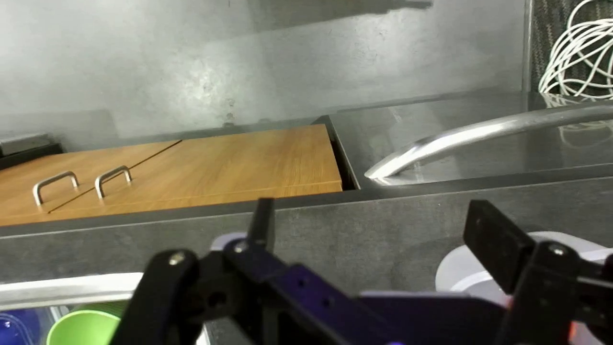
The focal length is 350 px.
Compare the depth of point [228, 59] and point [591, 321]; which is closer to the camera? point [591, 321]
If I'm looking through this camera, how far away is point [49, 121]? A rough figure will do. 1235 millimetres
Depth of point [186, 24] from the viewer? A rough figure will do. 1132 millimetres
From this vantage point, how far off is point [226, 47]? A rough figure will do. 1151 millimetres
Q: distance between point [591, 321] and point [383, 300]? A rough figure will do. 75 millimetres
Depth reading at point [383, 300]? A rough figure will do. 93 millimetres
